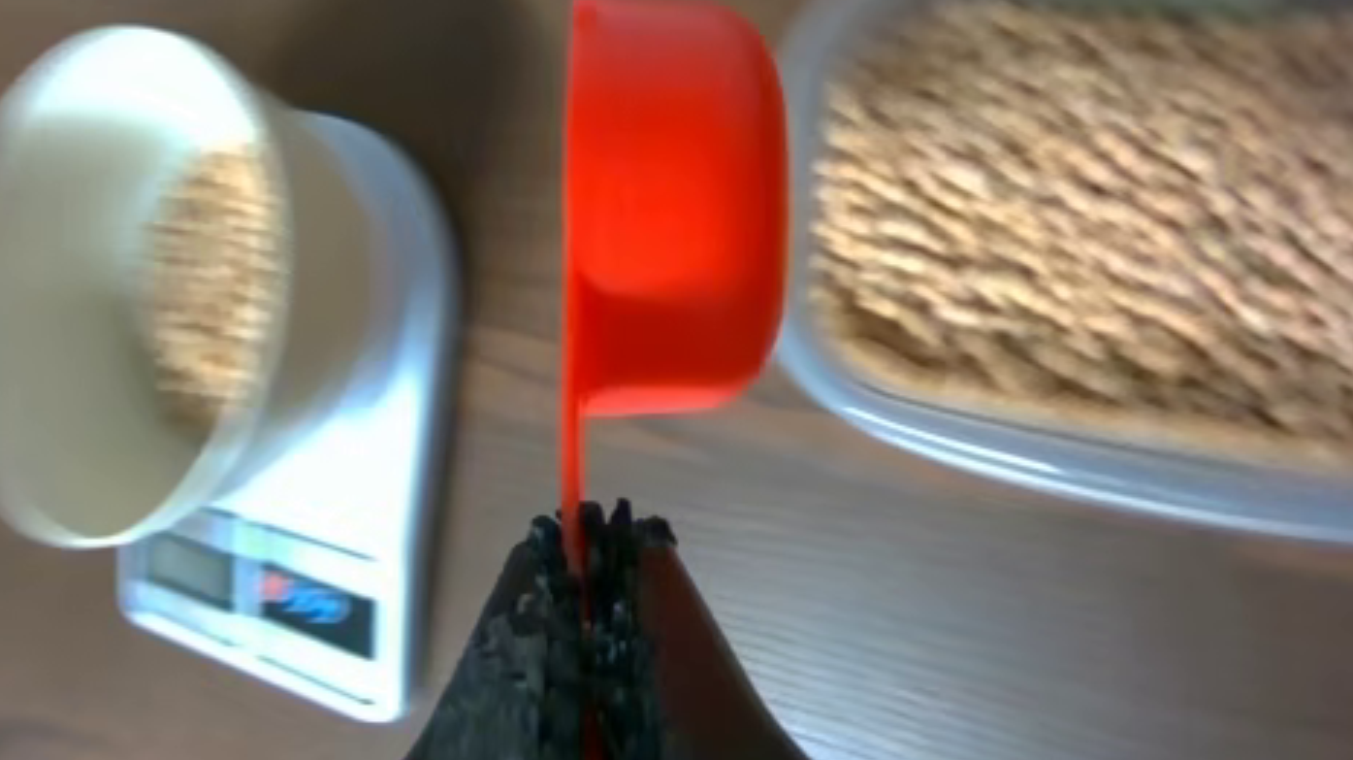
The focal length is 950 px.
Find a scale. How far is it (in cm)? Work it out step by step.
Location: (277, 583)
Endpoints: (245, 670), (439, 211)
Span in the image = sqrt((439 - 245)^2 + (670 - 211)^2) = 498 px
Actual span: about 20.0 cm
Depth = focal length * actual span / span in the image = 950 * 20.0 / 498 = 38.2 cm
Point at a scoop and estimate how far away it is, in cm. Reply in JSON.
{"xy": [673, 196], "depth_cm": 10.7}
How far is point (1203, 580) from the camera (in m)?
0.236
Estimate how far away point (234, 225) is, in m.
0.359
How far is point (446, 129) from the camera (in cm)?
36.9
